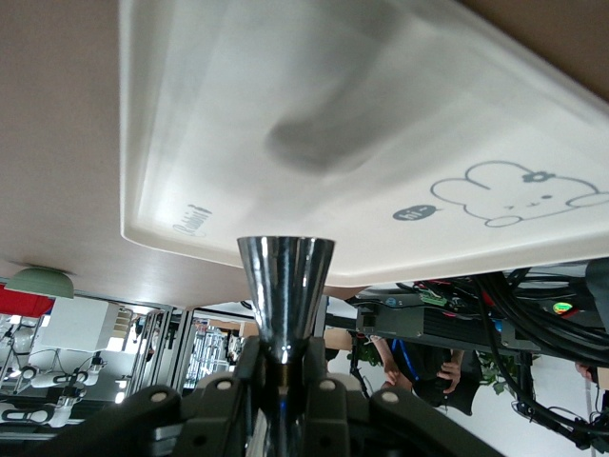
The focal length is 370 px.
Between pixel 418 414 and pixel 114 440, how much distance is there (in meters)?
0.08

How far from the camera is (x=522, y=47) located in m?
0.09

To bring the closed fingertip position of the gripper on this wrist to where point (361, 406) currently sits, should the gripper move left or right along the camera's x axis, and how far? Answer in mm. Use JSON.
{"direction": "right", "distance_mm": 27}

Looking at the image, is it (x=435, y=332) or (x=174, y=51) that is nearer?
(x=174, y=51)

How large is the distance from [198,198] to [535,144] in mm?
175

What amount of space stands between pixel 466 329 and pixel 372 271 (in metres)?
0.20

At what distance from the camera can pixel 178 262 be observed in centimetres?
46.5

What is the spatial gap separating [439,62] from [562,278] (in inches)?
11.04

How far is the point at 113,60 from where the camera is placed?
11.7 centimetres

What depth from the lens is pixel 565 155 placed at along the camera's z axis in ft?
0.42

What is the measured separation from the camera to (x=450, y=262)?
0.27 m

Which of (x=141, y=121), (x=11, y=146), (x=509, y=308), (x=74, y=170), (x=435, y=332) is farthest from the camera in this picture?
(x=435, y=332)

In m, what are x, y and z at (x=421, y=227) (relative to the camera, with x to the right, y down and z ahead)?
(0.068, -0.003, 0.219)

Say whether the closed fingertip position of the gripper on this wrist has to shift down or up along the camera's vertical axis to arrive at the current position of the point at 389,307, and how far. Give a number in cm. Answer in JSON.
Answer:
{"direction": "down", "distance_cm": 3.7}

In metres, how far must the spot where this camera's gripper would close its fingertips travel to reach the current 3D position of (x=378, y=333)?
0.38

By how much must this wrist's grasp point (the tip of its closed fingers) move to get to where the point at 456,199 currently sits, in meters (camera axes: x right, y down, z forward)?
(0.081, -0.078, 0.011)

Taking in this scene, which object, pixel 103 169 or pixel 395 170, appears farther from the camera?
pixel 103 169

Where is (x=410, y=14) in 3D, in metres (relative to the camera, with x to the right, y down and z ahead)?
(0.024, -0.050, 0.084)

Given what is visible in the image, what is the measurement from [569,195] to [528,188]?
18 mm

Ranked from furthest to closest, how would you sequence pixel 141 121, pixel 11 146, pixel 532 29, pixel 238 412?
pixel 11 146 → pixel 141 121 → pixel 238 412 → pixel 532 29

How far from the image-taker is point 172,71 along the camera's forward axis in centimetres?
11.4

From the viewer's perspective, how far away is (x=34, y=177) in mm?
234

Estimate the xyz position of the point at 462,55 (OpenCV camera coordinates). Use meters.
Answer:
(0.040, -0.045, 0.093)

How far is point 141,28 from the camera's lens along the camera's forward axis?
97 millimetres

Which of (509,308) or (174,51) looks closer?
(174,51)

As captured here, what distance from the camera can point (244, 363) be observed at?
135mm

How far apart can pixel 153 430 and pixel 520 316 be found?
0.26 m
